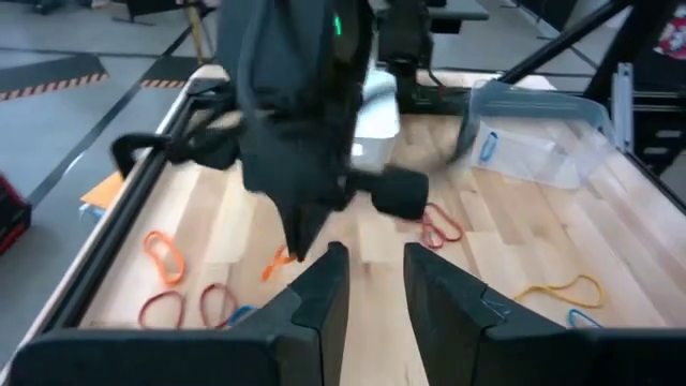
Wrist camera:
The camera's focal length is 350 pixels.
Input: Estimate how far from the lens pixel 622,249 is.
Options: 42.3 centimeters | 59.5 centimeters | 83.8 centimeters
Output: 42.3 centimeters
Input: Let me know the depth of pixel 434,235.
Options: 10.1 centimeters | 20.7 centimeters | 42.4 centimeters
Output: 42.4 centimeters
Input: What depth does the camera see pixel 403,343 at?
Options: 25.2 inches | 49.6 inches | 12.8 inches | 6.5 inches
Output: 12.8 inches
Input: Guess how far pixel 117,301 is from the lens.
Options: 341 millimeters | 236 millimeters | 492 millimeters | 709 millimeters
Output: 341 millimeters
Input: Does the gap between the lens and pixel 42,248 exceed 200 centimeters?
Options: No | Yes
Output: No
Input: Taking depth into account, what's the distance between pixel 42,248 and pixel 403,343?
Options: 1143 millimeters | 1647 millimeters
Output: 1647 millimeters
